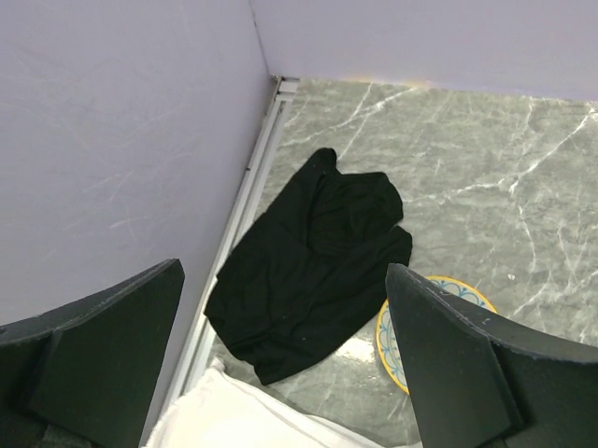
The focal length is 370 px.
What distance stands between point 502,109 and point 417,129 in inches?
4.77

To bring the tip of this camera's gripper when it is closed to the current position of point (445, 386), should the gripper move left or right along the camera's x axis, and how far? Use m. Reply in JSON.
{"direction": "right", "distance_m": 0.043}

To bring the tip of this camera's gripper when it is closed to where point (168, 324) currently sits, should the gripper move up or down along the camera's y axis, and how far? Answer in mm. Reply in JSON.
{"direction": "down", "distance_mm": 18}

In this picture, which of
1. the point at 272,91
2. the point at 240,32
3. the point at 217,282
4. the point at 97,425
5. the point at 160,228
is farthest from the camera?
the point at 272,91

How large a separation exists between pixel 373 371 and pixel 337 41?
1.479ft

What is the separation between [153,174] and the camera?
360 mm

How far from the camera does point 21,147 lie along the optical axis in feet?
0.762

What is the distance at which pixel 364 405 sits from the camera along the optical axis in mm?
386

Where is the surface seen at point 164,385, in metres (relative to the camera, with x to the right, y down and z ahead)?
(-0.154, 0.185, 0.420)

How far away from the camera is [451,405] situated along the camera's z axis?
3.44 inches

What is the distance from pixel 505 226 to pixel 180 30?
427 mm

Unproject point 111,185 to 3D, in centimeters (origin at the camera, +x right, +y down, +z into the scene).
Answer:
(-15.9, -3.5, 31.0)

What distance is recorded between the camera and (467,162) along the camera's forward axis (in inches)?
19.05

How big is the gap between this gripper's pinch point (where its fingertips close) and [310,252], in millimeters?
288

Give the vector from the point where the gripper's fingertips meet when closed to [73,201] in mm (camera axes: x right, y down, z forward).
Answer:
(-165, -37, 127)

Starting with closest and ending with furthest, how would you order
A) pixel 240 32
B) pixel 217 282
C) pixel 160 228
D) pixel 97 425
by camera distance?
pixel 97 425 → pixel 160 228 → pixel 217 282 → pixel 240 32

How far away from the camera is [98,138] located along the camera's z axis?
28.9 centimetres

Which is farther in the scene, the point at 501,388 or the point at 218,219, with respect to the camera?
the point at 218,219

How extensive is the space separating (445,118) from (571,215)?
0.664 ft

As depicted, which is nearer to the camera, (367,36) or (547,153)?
(547,153)

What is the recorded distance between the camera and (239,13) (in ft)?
1.568

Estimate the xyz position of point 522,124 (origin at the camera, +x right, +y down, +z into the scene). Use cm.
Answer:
(30.8, -13.9, 49.5)

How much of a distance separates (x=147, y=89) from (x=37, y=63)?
0.106m

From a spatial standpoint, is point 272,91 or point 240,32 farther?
point 272,91

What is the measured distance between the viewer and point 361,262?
1.359 ft

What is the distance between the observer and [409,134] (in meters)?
0.515

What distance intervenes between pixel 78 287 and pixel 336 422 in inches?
11.16
